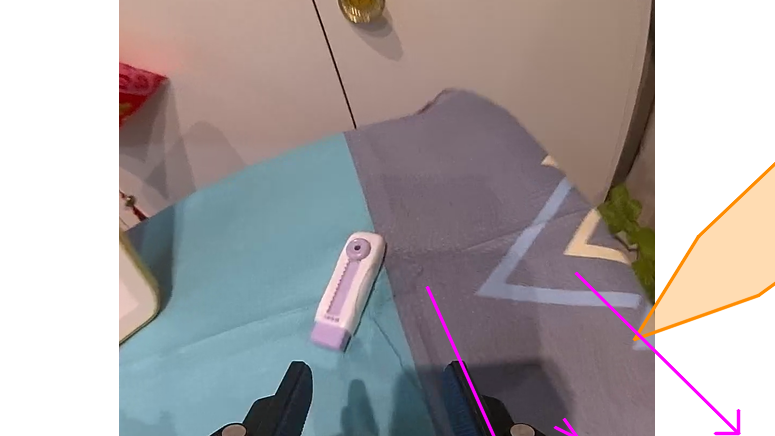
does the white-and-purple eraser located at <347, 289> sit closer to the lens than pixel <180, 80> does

yes

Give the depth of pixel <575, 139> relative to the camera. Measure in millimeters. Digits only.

555

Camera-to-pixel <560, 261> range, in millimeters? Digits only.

188

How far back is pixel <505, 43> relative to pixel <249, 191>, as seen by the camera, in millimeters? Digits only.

121

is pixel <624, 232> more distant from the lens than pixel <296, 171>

yes

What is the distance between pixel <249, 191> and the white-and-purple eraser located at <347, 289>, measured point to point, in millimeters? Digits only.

172

